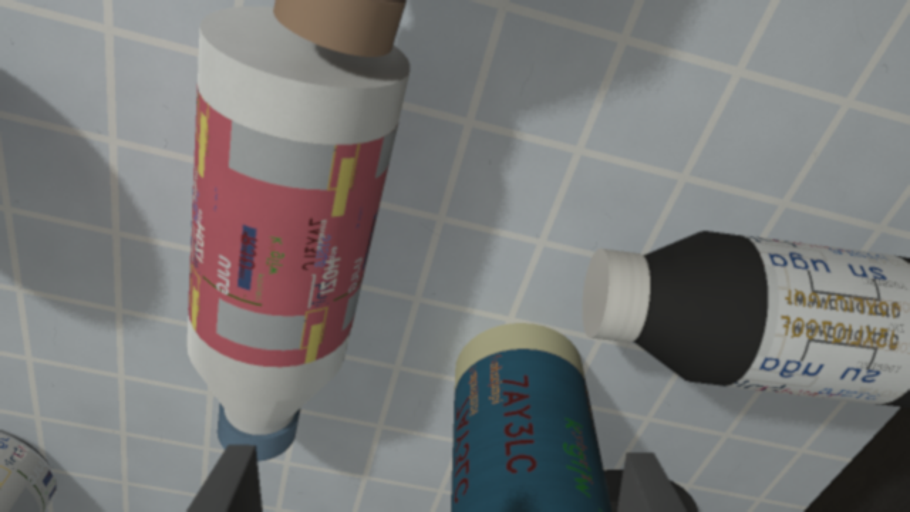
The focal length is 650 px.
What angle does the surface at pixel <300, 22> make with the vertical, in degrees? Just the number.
65
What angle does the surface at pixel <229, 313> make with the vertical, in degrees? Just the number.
72
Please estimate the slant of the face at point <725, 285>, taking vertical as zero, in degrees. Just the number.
32
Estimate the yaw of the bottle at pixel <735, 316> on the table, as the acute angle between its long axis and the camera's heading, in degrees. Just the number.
84
